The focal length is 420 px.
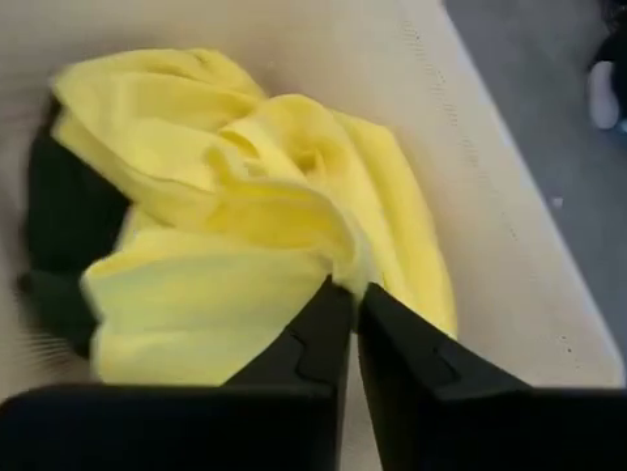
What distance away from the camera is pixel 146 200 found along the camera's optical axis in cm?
23.6

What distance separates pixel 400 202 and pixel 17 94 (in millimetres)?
288

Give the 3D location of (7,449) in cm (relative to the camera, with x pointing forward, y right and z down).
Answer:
(3.7, -2.7, 1.9)

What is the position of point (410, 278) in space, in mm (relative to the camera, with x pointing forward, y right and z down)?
(244, 56, 24)

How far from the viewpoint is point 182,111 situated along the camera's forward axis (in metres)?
0.290

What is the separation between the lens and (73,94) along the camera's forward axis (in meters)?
0.256

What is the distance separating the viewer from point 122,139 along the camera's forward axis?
0.245 meters

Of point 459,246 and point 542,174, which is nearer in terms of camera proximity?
point 459,246

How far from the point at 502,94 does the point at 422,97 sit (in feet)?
5.055

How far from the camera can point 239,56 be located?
1.235 feet

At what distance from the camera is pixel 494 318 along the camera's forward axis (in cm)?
29.0

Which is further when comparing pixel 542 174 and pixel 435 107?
pixel 542 174

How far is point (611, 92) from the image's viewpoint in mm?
1765

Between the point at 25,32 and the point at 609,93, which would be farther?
the point at 609,93

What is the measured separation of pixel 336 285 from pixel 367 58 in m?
0.269

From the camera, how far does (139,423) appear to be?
0.035 metres

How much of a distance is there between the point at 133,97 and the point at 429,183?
20.7 cm
